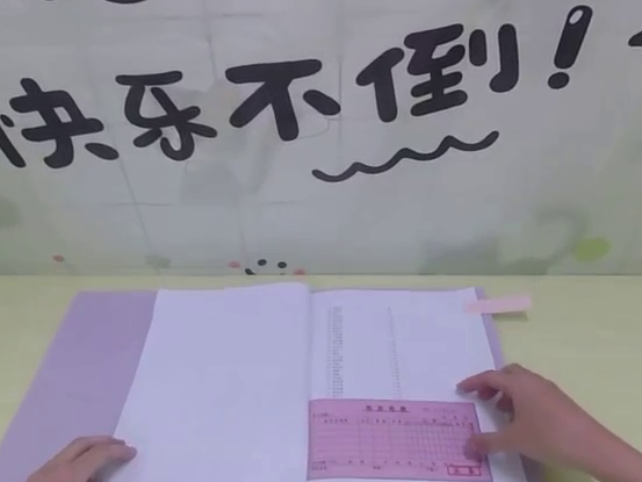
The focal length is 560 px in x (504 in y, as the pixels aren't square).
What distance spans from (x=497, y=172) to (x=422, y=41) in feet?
0.642

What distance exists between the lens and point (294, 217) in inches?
26.39

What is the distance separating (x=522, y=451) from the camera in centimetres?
48.3

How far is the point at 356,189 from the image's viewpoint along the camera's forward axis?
63.9 cm

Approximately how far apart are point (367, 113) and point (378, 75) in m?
0.047

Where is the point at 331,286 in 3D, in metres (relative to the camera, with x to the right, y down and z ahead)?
(0.013, 0.061, 0.697)

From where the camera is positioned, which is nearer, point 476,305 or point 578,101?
point 578,101

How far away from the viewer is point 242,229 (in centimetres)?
68.2

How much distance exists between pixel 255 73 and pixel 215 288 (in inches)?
12.31

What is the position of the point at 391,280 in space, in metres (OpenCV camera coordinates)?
(0.090, 0.055, 0.716)

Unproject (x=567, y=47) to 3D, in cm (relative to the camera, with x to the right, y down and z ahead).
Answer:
(23.0, -20.0, 50.9)

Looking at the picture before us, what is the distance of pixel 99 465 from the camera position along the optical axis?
1.594ft

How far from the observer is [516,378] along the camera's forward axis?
1.684ft

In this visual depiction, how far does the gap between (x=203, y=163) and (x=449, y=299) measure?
341 millimetres

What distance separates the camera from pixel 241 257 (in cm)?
71.6

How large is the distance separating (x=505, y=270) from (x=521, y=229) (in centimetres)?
7.4

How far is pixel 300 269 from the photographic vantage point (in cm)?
73.3

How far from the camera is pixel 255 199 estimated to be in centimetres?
64.7

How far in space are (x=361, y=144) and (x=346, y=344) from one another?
0.799ft
